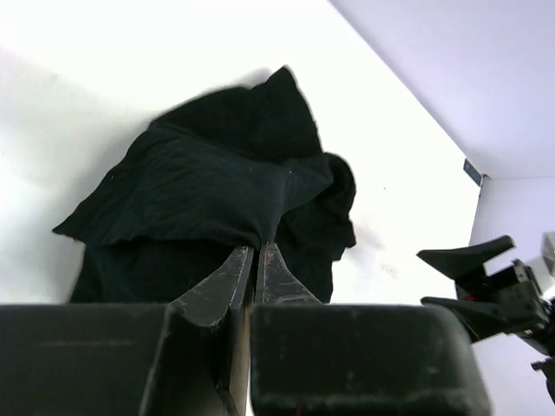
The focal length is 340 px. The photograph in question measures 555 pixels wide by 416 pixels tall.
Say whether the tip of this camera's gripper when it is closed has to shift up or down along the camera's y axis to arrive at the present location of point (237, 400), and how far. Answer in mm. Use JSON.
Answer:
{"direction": "down", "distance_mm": 28}

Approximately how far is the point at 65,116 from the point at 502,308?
53.7cm

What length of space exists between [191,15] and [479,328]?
0.527m

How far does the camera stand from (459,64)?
0.609 m

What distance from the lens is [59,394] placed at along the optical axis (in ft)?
0.097

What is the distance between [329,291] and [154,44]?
0.437 meters

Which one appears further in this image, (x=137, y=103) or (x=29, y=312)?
(x=137, y=103)

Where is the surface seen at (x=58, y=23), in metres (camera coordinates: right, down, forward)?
(-0.216, -0.191, 0.342)

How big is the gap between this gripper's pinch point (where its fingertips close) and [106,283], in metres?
0.253

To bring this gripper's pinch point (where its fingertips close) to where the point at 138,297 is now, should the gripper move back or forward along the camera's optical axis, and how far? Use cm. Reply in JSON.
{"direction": "forward", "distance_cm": 18.7}

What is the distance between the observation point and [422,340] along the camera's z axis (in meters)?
0.032

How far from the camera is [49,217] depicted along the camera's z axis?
1.121 feet

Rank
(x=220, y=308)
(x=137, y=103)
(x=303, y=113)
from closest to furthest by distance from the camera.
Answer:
(x=220, y=308), (x=137, y=103), (x=303, y=113)

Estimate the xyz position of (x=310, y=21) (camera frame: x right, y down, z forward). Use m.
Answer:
(0.064, -0.305, 0.541)

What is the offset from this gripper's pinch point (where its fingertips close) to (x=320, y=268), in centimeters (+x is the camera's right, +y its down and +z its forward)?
(8.6, 7.6, 40.8)

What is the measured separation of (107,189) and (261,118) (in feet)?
0.680

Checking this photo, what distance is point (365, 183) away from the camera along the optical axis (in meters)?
0.630

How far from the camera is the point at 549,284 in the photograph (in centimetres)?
40.7

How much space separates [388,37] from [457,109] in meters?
0.244

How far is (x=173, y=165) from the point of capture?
1.125 ft

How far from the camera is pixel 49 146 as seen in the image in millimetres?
340

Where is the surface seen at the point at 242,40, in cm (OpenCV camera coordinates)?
(-4.0, -23.7, 46.8)

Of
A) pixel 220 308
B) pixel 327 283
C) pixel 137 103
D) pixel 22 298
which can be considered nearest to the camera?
pixel 220 308

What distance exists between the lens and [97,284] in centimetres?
34.8

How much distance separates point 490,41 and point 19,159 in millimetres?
674

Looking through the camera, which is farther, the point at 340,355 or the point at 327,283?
the point at 327,283

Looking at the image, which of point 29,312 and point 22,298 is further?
point 22,298
